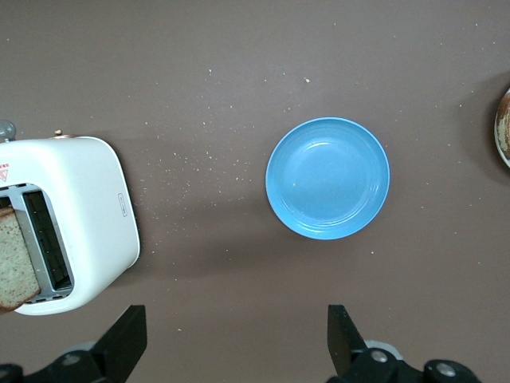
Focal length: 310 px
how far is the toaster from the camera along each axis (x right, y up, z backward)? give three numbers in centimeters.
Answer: (-22.1, -3.5, -37.5)
